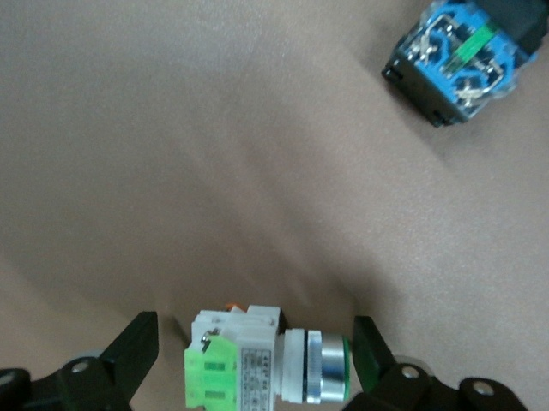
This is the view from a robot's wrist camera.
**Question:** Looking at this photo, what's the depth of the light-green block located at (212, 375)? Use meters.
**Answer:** 0.121 meters

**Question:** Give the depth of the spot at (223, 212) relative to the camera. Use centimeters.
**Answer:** 14.4 centimeters

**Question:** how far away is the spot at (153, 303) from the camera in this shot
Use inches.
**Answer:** 6.0 inches

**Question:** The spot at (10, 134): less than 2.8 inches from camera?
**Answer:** nope

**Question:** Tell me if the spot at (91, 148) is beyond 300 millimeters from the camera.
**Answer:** nope

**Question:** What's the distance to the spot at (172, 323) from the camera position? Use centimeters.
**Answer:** 15.2 centimeters

